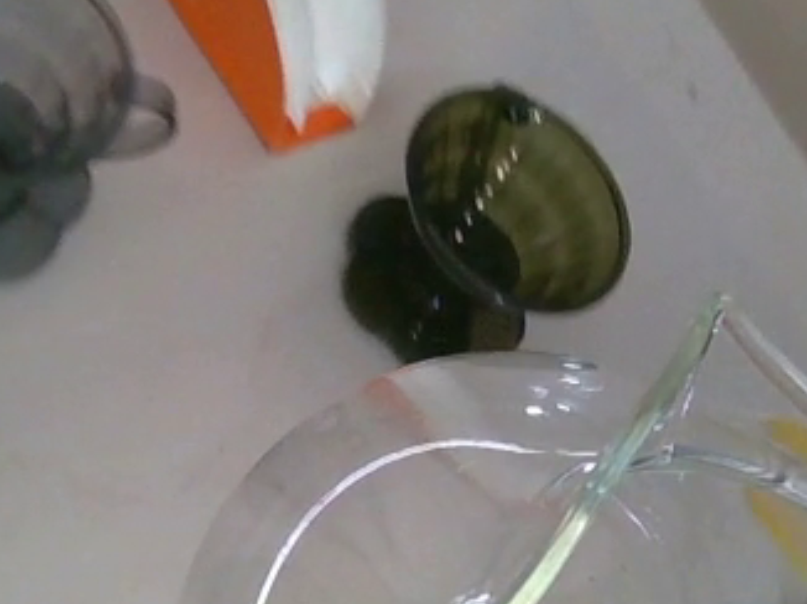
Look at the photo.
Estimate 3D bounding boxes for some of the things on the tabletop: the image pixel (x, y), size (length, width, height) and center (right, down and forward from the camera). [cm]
- dark green glass cup: [506, 211], [10.2, 9.9, 7.8], [3.0, -2.6, 44.0] cm

